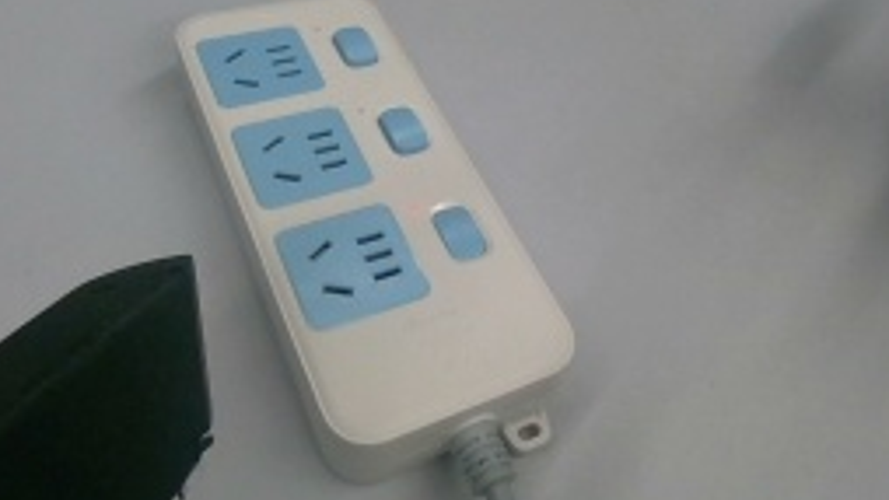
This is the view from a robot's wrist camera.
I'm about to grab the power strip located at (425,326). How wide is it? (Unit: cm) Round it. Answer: 7cm.
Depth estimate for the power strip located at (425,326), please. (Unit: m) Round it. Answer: 0.20m.
